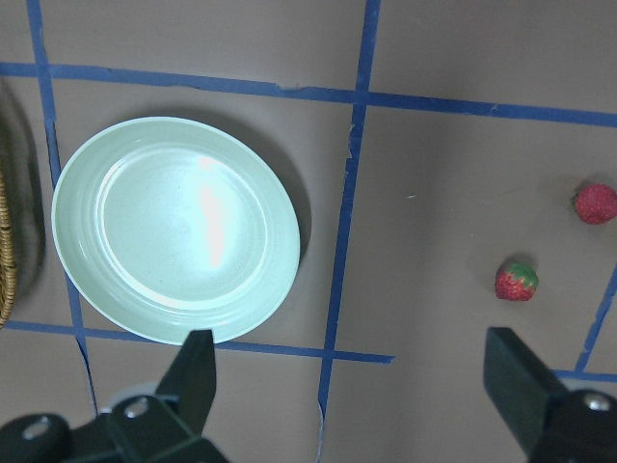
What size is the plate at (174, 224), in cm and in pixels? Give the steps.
Physical span ≈ 19.5 cm
Edge pixels: (53, 231), (298, 231)
Apparent span = 298 − 53 = 245 px
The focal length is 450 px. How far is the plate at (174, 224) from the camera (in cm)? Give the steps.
Distance from the camera = focal length × physical span ÷ apparent span = 450 × 19.5 ÷ 245 = 35.8 cm
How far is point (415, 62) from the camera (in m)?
0.323
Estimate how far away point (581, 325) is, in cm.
40.6
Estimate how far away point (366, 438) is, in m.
0.468
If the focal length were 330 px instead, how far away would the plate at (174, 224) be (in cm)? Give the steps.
Distance from the camera = focal length × physical span ÷ apparent span = 330 × 19.5 ÷ 245 = 26.3 cm
